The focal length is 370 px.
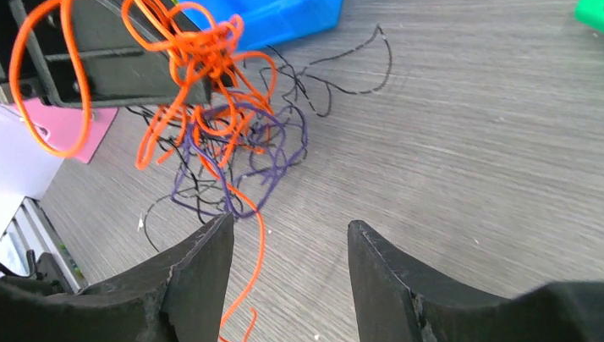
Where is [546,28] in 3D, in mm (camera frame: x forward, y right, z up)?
(245, 161, 94)

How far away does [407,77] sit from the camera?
11.52 inches

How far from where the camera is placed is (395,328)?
7.7 cm

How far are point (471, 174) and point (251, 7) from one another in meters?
0.34

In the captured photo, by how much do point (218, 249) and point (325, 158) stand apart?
0.643ft

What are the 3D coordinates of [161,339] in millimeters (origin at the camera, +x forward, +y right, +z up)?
(69, -27, -33)

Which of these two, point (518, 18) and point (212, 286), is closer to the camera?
point (212, 286)

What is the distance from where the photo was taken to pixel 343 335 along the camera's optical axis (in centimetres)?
23.8

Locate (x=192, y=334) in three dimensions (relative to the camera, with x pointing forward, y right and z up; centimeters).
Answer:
(8.9, -2.7, -4.1)

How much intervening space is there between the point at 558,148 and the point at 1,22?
292 millimetres

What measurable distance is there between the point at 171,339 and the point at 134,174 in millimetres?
446

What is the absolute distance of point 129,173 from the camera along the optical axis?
1.578 feet

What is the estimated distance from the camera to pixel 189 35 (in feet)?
0.48

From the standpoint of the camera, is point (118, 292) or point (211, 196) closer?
point (118, 292)

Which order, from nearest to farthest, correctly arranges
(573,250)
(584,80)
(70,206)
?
1. (573,250)
2. (584,80)
3. (70,206)

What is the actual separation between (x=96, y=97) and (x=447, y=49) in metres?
0.24

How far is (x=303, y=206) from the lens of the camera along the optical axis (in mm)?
300

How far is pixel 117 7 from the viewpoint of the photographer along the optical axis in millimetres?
147

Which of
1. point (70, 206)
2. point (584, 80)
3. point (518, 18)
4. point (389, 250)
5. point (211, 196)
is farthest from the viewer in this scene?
point (70, 206)

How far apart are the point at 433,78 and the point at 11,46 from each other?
0.848 ft

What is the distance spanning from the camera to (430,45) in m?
0.29

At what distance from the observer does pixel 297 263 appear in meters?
0.28

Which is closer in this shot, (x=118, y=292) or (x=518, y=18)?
(x=118, y=292)
